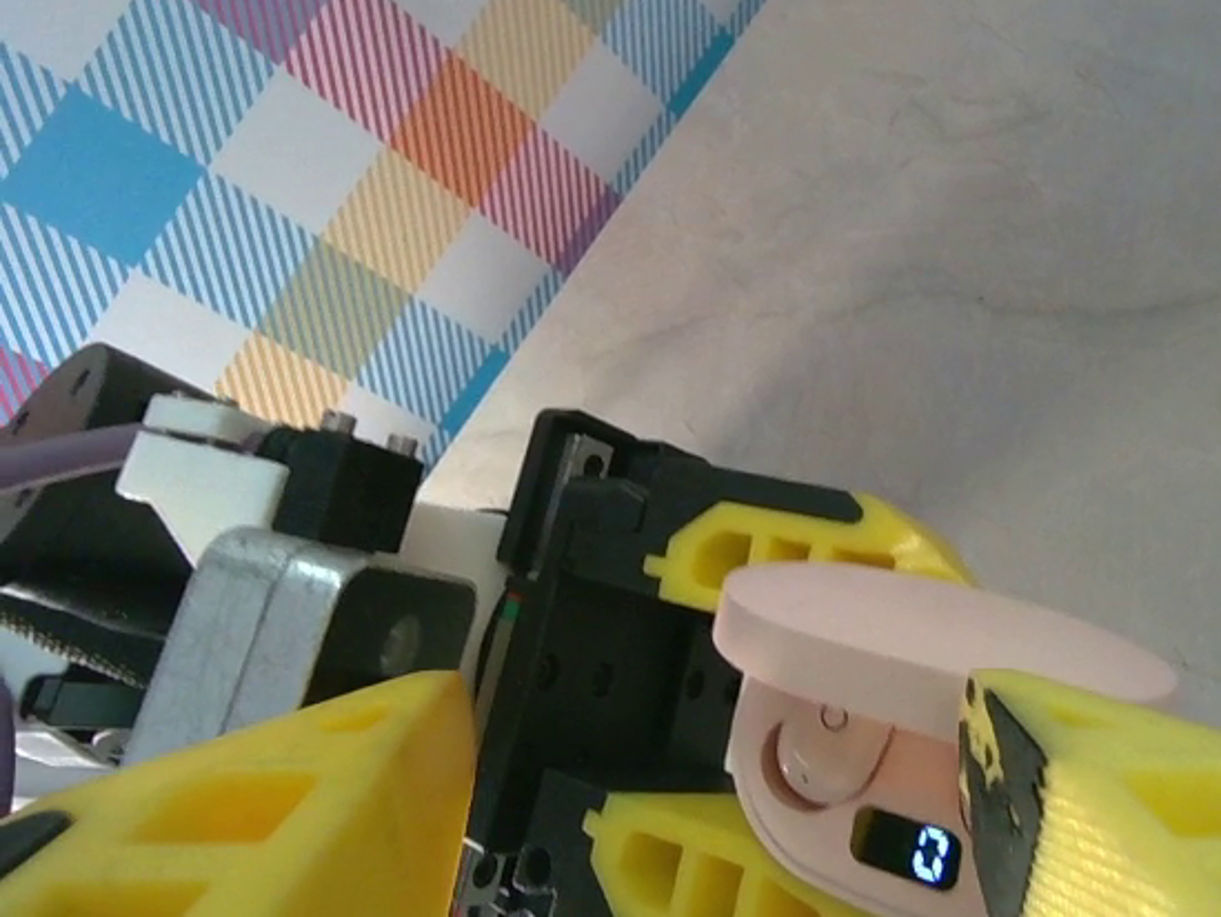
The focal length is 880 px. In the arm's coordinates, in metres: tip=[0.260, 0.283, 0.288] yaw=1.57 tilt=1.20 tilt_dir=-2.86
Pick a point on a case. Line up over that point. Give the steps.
Case: at (889, 807)
Where the gripper would land: (922, 798)
Error right in the picture ≈ -0.006 m
Error up in the picture ≈ 0.000 m
Picture right, in the arm's axes = (cos(yaw), sin(yaw)) = (cos(1.57), sin(1.57)) = (0.001, 1.000)
Picture up, in the arm's axes = (-sin(yaw), cos(yaw)) = (-1.000, 0.001)
Move = error right × picture right + error up × picture up = -0.006 × (0.001, 1.000) + 0.000 × (-1.000, 0.001) = (0.000, -0.006) m
New position = tip + move = (0.260, 0.283) + (0.000, -0.006) = (0.260, 0.277) m
Length of the move = √(0.000² + (-0.006)²) = 0.006 m
Lined up before the move (within 0.02 m)? 0.006 < 0.02, so yes
